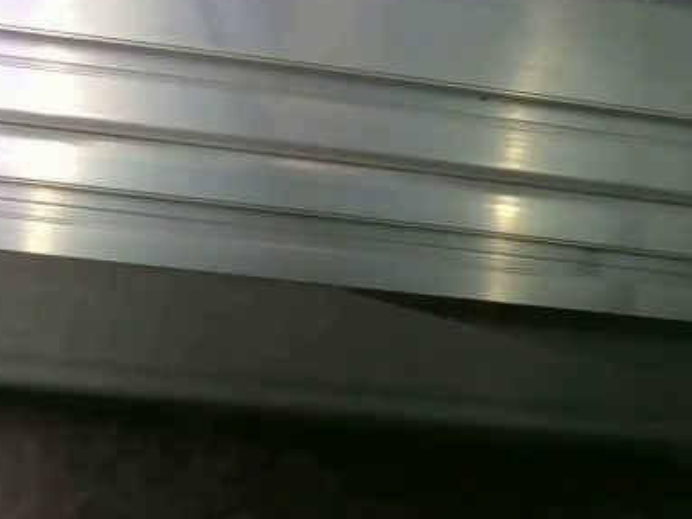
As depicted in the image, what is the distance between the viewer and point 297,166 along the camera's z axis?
223 millimetres

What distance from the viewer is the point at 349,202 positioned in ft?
0.75

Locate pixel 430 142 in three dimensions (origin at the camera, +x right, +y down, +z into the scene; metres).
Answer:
(0.026, -0.036, 0.225)

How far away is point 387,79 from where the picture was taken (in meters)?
0.21

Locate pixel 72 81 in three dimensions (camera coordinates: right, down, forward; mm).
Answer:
(-80, -52, 203)

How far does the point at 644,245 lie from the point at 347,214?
0.10 m

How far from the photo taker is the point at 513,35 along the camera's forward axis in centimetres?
21.5

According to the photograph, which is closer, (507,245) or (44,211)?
(44,211)

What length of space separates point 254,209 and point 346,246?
32mm

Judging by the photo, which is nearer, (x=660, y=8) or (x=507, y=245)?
(x=660, y=8)

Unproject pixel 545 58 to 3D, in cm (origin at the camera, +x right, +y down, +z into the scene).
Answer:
(5.9, -6.0, 21.8)

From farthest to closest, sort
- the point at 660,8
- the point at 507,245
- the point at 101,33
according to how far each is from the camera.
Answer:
the point at 507,245, the point at 660,8, the point at 101,33

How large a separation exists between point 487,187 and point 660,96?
5.7cm

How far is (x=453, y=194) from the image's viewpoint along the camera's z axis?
233 millimetres

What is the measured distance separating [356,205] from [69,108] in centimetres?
9.3

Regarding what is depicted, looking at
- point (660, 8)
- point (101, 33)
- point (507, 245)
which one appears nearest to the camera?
point (101, 33)

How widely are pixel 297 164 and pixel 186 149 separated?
35 mm

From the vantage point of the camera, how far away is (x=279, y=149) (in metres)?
0.22

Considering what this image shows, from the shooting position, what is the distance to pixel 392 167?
0.23 metres

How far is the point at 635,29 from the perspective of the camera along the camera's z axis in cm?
21.8

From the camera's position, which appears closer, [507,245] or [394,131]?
[394,131]

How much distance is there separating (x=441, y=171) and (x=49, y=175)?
0.401ft

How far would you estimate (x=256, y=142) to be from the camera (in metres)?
0.22
